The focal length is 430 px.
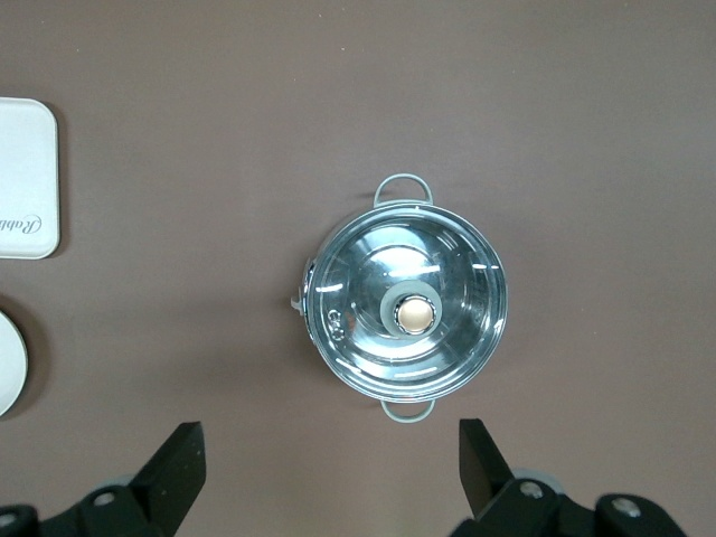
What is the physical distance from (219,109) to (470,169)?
14.45 inches

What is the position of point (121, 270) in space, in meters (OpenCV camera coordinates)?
(-0.347, 0.000, 0.624)

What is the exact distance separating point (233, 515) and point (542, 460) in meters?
0.490

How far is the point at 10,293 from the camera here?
62.0 cm

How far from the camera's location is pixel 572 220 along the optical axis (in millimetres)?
642

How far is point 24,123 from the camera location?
23.33 inches

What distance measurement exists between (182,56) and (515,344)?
63.5cm

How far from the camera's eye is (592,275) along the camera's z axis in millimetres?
652

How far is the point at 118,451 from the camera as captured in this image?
0.650 metres

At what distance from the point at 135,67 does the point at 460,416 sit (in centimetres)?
69.2

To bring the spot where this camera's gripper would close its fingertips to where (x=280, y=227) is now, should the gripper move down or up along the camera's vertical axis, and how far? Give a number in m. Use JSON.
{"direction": "up", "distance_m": 0.121}

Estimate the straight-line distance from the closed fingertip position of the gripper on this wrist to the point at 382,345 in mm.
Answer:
428

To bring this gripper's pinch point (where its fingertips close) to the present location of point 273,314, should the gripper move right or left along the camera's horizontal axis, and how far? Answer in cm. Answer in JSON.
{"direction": "left", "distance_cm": 11.8}

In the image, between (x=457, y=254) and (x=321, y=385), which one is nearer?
(x=457, y=254)

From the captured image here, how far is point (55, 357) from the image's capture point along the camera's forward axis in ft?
2.075

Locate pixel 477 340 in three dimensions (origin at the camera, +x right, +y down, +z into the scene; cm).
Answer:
(14.8, 9.0, 55.1)

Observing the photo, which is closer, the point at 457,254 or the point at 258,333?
the point at 457,254

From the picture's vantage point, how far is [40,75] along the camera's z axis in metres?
0.591

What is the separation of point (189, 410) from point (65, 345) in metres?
0.204

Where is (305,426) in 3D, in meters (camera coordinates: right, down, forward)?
(-0.083, 0.238, 0.657)

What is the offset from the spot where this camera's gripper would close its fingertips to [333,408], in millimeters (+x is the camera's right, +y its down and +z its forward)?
(-30, 151, 492)

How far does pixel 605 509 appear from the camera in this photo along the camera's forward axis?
0.095 meters

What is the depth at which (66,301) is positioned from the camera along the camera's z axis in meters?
0.625

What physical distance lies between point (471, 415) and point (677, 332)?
0.345 m
